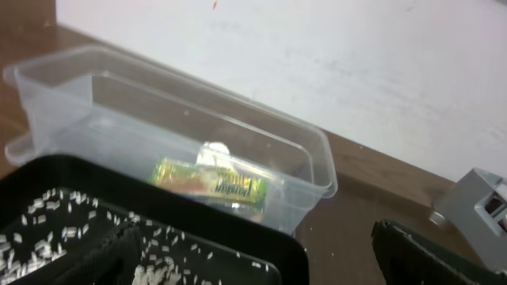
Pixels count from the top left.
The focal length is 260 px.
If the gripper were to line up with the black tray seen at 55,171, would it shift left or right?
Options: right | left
left
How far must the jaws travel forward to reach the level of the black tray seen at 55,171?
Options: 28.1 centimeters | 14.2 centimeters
14.2 centimeters
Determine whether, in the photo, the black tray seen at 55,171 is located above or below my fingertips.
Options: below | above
above
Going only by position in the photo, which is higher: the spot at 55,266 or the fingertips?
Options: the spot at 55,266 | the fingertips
the fingertips
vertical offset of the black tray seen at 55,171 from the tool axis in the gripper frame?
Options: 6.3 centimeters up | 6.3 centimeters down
6.3 centimeters down
